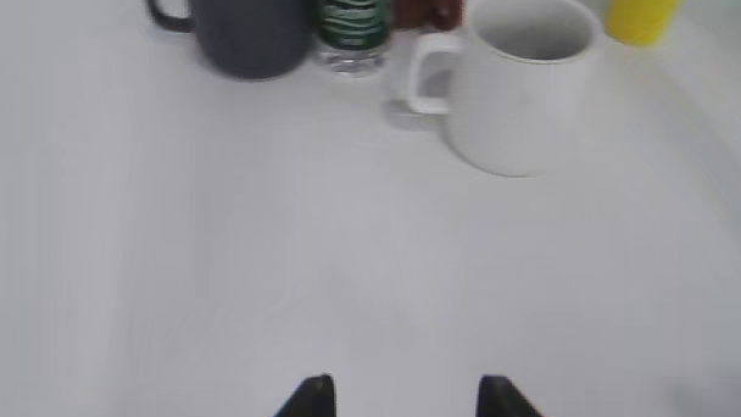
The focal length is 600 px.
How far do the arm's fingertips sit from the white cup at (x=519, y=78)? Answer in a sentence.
From the end effector fingertips to the white cup at (x=519, y=78) it is 27.2 cm.
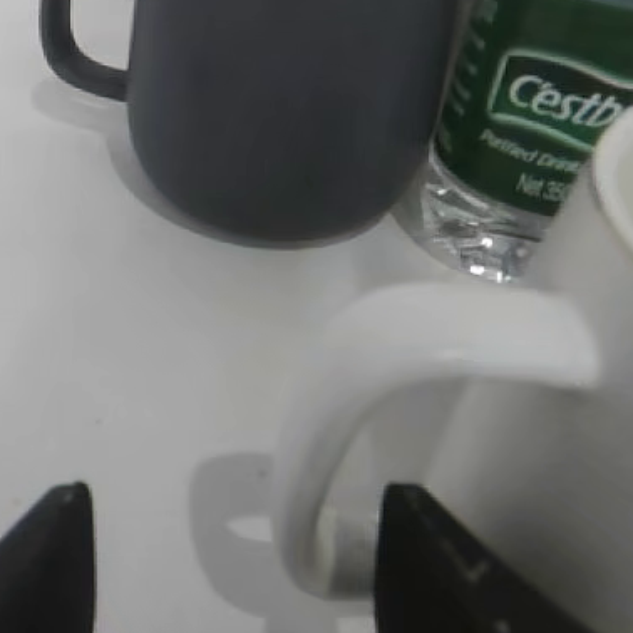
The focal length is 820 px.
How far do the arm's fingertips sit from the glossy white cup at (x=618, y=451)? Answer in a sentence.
From the end effector fingertips to the glossy white cup at (x=618, y=451) it is 5.4 cm.
